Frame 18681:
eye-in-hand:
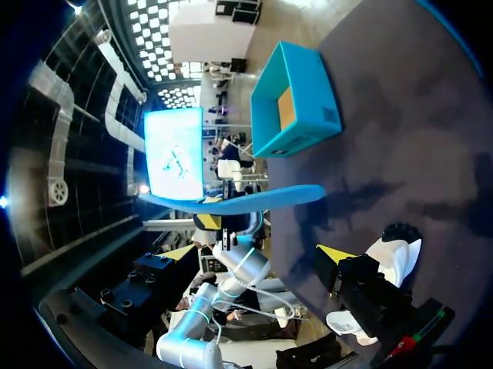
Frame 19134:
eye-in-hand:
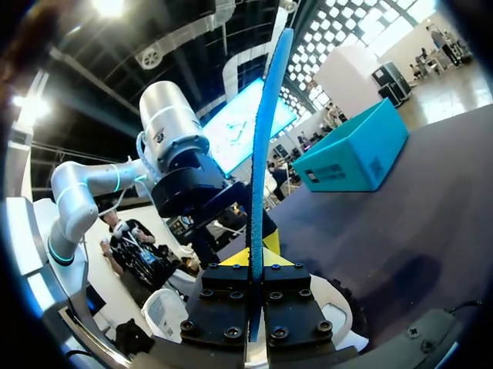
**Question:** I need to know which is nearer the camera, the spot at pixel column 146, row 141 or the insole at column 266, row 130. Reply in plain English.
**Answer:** The insole at column 266, row 130 sits closer.

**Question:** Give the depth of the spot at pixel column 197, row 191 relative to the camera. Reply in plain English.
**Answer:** 165 mm, roughly.

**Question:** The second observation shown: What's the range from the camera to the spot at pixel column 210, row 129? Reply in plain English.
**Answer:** 1757 mm from the camera.

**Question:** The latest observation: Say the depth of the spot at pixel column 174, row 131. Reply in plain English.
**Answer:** Roughly 200 mm from the viewpoint.

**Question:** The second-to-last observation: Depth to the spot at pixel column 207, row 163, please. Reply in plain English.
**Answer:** About 5715 mm from the camera.

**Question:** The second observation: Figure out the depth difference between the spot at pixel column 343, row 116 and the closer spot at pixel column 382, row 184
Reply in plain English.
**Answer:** It's 5097 mm farther away.

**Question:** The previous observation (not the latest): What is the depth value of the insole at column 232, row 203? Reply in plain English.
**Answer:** The camera is 179 mm from the insole at column 232, row 203.

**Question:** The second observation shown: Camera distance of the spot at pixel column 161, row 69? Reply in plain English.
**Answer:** 3094 mm or so.

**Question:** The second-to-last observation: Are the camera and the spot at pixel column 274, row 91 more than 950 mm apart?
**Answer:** nope

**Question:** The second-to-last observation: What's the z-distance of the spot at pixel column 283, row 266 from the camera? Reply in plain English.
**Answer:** The spot at pixel column 283, row 266 sits about 761 mm away.

